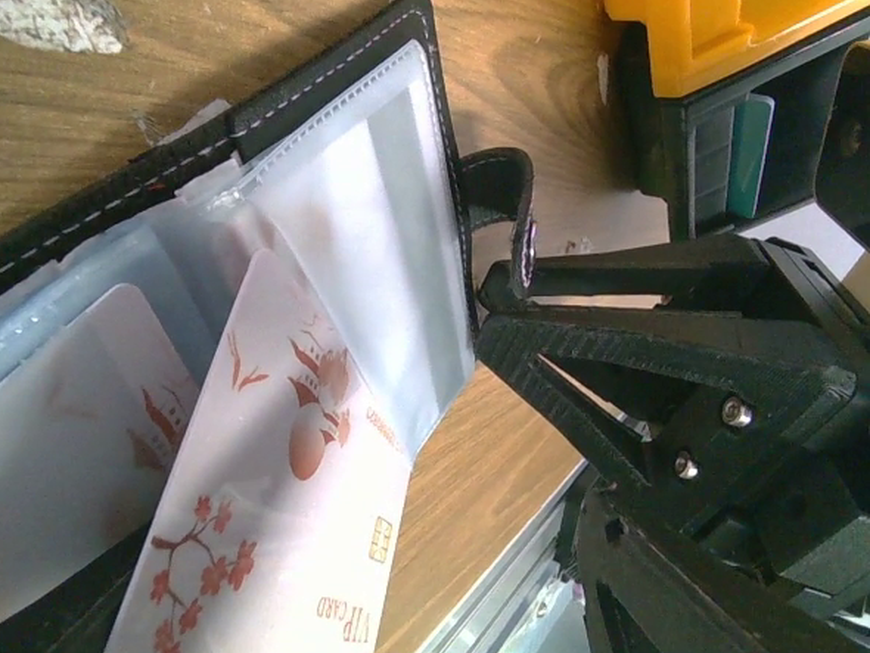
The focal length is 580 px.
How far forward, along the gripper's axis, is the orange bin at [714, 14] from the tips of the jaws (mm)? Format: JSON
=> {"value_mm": 119}
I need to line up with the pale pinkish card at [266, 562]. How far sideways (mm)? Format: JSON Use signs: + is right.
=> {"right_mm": -19}
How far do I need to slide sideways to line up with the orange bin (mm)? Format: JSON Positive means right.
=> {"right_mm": 93}
